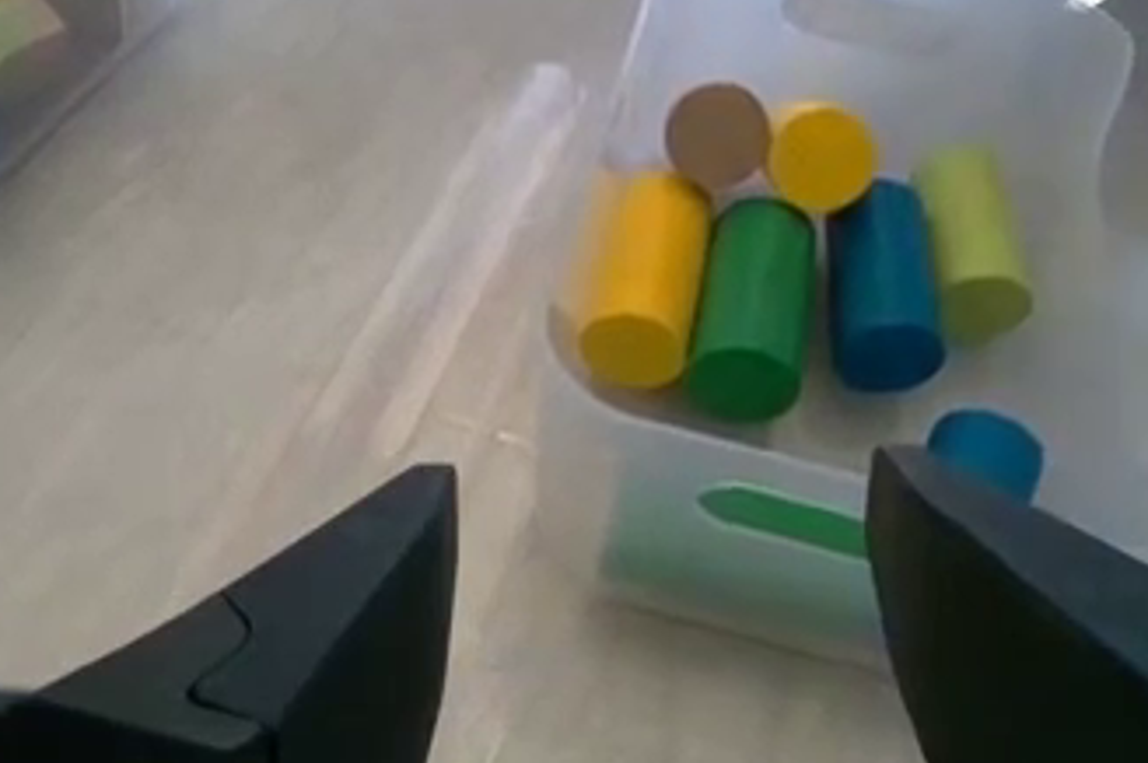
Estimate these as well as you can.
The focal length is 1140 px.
From this photo, how wide is the yellow cylinder @ (652, 222)? A rough figure will do.
=> 3 centimetres
Camera distance of the yellow cylinder @ (652, 222)? A rough figure will do.
=> 32 centimetres
